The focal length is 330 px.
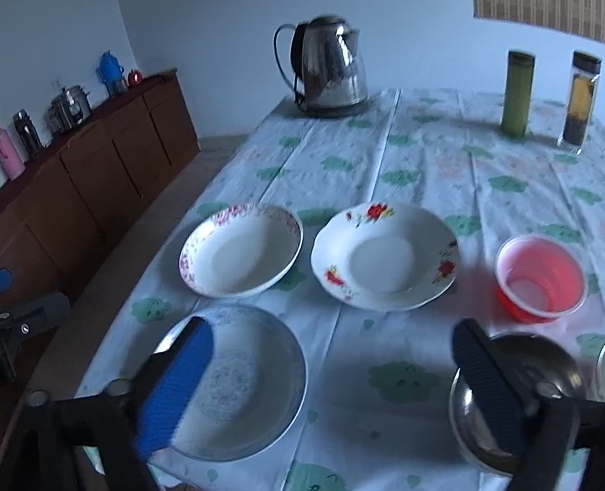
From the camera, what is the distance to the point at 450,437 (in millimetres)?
231

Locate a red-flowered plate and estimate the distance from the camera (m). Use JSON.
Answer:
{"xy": [386, 264], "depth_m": 0.388}

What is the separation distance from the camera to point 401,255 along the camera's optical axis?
395mm

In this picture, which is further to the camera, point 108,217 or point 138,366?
point 108,217

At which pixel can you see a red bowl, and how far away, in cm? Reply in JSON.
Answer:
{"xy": [541, 280], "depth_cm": 31.0}

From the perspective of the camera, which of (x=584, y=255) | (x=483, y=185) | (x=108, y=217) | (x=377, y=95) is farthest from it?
(x=108, y=217)

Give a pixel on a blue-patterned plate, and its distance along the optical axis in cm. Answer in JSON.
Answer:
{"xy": [249, 385], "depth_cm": 30.7}

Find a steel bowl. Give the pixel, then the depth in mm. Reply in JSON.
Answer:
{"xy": [555, 359], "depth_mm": 202}

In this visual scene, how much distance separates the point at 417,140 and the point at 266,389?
525 mm

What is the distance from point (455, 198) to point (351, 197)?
162 millimetres

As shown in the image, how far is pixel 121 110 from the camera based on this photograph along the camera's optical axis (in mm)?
1772

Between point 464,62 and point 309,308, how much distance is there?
1.894 meters

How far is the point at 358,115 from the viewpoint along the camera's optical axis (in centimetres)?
72.2

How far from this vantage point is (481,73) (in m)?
1.532

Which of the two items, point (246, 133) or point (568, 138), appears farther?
point (246, 133)

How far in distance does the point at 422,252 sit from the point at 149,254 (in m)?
1.788

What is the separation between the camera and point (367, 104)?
2.488 ft

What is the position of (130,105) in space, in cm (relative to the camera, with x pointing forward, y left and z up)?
(183.2, 119.4, 92.4)

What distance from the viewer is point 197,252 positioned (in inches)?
17.73

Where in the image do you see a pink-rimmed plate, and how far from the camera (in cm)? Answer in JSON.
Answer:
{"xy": [241, 256], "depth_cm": 44.8}

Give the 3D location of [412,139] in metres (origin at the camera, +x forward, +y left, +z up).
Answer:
(0.596, -0.217, 0.211)

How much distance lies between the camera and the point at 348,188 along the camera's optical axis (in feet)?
1.686
